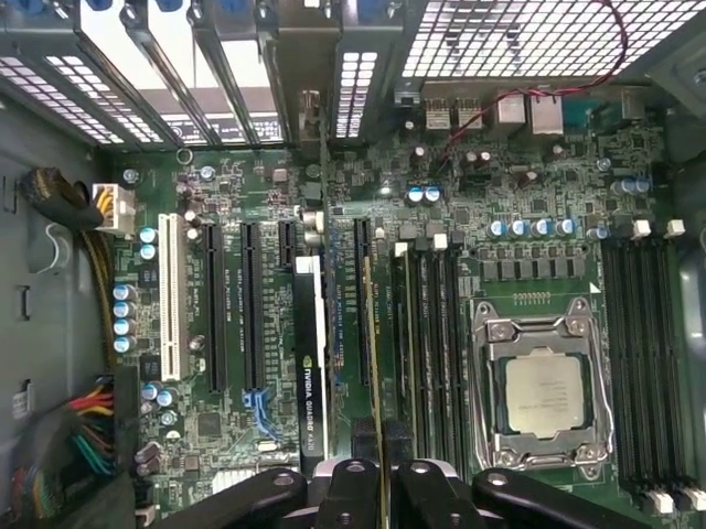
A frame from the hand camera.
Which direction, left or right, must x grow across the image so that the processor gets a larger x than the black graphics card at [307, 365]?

right

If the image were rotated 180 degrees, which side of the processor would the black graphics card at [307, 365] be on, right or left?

right

